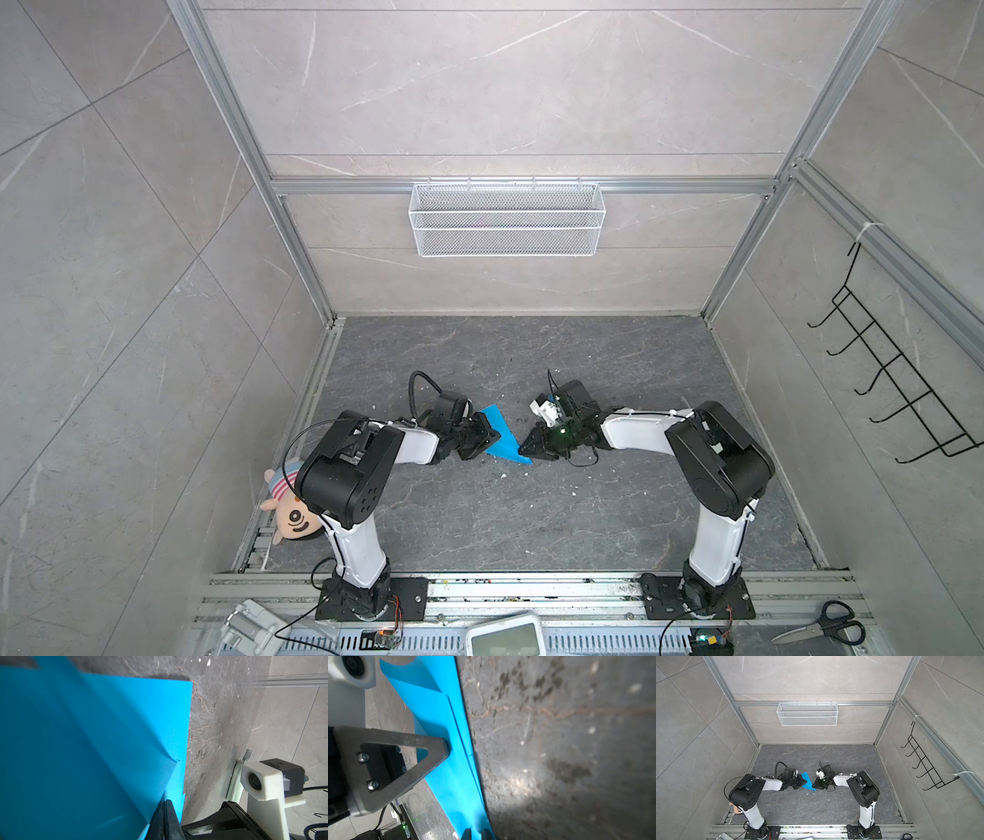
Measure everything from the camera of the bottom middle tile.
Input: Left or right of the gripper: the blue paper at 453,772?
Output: left
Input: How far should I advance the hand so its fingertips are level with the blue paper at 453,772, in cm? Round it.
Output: 4 cm
